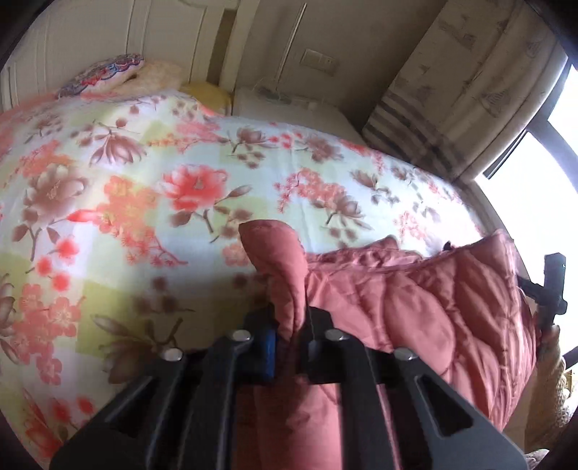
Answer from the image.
Looking at the point at [195, 310] and the point at [429, 178], the camera sits closer to the point at [195, 310].
The point at [186, 215] lies at roughly 20.4 cm from the camera.
Of the point at [225, 294] and the point at [153, 121], the more distant from the viewpoint is the point at [153, 121].
Of the point at [195, 229] and the point at [327, 350], the one sitting further away is the point at [195, 229].
A string stretched from the point at [429, 178] to the point at [327, 350] would measure 58.9 cm.
